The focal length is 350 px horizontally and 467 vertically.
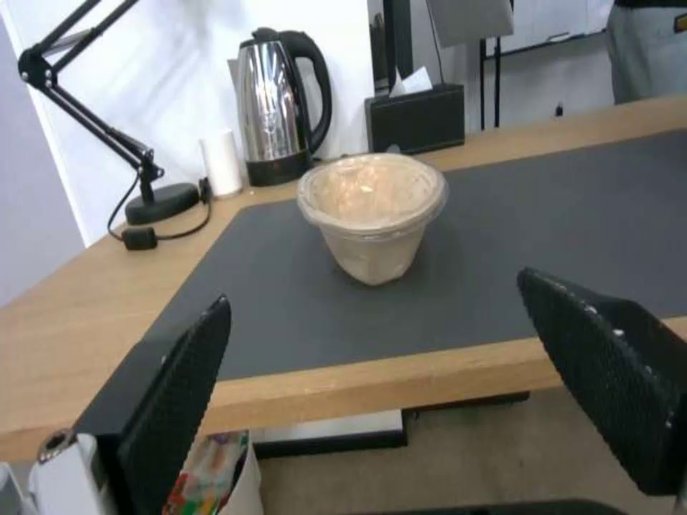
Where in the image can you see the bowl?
(373, 215)

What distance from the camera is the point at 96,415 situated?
2.65 inches

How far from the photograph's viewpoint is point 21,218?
0.785 m

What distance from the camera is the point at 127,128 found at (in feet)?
2.809

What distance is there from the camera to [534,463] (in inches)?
43.78

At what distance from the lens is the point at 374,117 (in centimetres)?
71.9

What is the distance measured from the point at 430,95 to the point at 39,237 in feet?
3.081

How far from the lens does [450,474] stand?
112.2 centimetres

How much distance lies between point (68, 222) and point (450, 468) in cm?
123.9

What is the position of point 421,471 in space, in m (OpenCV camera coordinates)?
(0.252, 0.504, 1.139)

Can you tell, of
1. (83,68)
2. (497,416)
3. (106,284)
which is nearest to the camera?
(106,284)

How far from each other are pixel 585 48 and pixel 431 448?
246.3 centimetres

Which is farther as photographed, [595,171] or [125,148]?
[125,148]

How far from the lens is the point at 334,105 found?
831 millimetres

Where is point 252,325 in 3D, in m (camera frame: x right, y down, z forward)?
(-0.084, 0.040, 0.314)

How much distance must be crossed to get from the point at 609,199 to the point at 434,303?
275mm

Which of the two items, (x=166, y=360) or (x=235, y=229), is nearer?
(x=166, y=360)

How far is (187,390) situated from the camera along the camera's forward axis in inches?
3.30
